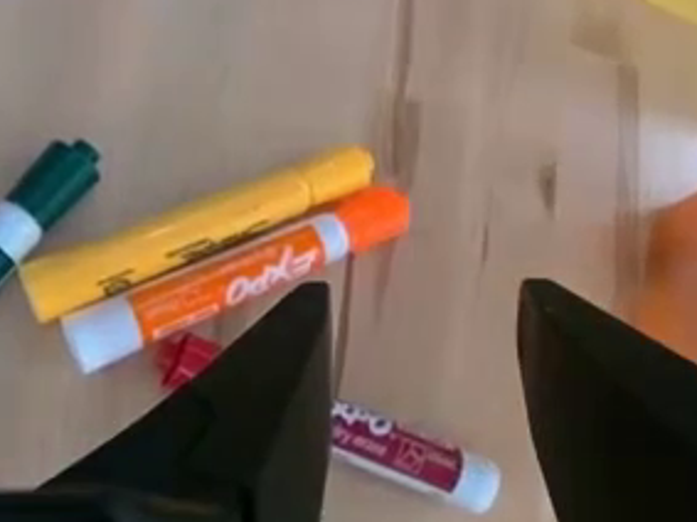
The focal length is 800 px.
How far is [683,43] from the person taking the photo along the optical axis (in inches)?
14.61

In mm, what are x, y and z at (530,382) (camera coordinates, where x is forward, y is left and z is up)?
(111, -25, -16)

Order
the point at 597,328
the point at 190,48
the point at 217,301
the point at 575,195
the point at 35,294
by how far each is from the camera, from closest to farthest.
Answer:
the point at 597,328
the point at 35,294
the point at 217,301
the point at 190,48
the point at 575,195

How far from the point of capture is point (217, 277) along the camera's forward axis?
248mm

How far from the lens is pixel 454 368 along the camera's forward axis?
0.295m

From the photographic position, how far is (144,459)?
6.5 centimetres

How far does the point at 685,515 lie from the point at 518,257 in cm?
24.9

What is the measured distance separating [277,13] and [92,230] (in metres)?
0.105

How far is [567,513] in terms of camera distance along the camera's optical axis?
99mm

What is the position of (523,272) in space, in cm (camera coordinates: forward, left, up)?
(31.4, -6.9, -0.4)

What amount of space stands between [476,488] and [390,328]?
60mm

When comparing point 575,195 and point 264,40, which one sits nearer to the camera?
point 264,40

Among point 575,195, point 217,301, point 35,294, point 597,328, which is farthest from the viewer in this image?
point 575,195

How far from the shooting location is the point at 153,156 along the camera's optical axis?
10.36 inches

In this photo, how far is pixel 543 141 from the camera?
1.077 ft

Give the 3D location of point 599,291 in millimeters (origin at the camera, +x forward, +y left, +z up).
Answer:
(327, -103, -12)

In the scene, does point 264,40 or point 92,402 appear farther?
point 264,40

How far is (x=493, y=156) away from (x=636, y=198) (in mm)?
73

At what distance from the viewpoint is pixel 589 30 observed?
348 mm

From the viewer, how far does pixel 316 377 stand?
8.7cm

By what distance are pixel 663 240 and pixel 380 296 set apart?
0.131m

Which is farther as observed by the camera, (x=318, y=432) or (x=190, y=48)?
(x=190, y=48)

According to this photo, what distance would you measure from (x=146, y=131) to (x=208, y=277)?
56mm
